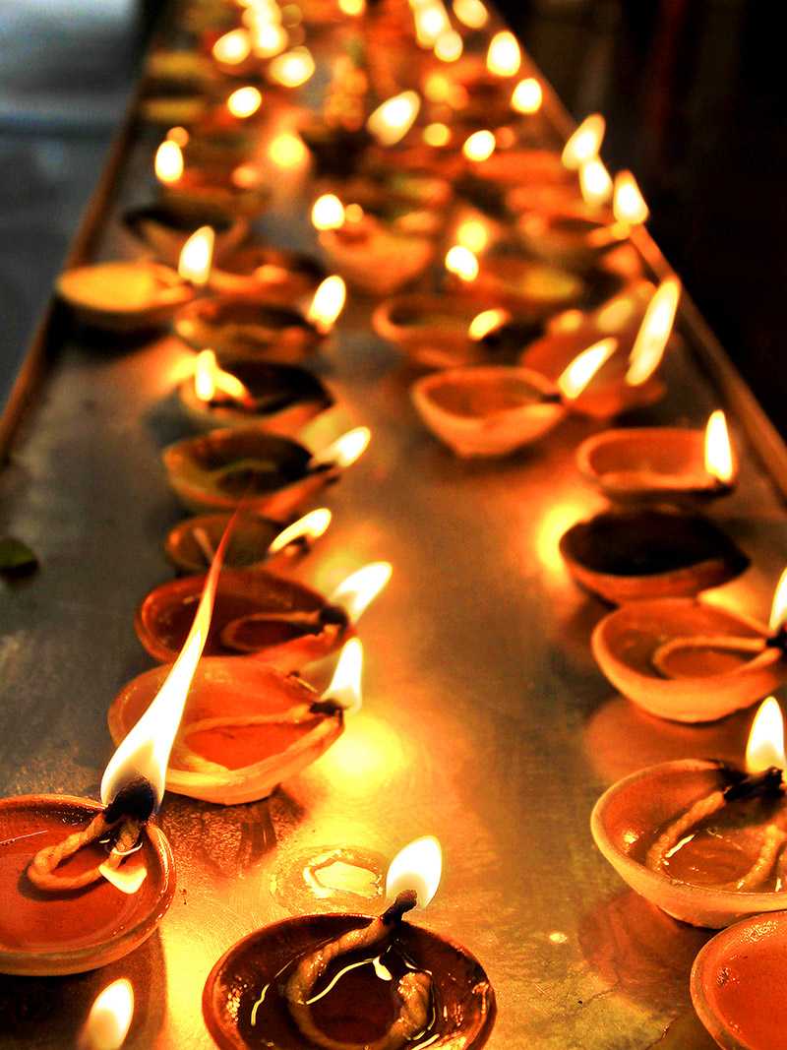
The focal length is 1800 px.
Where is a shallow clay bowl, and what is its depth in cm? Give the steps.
Position in the image: (233, 727)
Edges: (109, 719), (338, 734)
Apparent size = sqrt((338 - 109)^2 + (734 - 719)^2) = 229 px
True size ≈ 6.3 cm
Depth = focal length * true size / apparent size = 1800 * 6.3 / 229 = 49.5 cm
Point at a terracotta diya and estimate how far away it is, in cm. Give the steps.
Position in the image: (649, 553)
Edges: (562, 551), (749, 560)
Apparent size = sqrt((749 - 562)^2 + (560 - 551)^2) = 187 px
True size ≈ 6.3 cm
Depth = focal length * true size / apparent size = 1800 * 6.3 / 187 = 60.6 cm
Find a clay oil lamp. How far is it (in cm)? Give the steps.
Position in the image: (261, 616)
Edges: (135, 623), (367, 604)
Apparent size = sqrt((367 - 135)^2 + (623 - 604)^2) = 233 px
True size ≈ 7.1 cm
Depth = focal length * true size / apparent size = 1800 * 7.1 / 233 = 54.8 cm
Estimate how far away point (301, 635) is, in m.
0.547
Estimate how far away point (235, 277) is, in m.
0.786
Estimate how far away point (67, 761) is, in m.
0.509
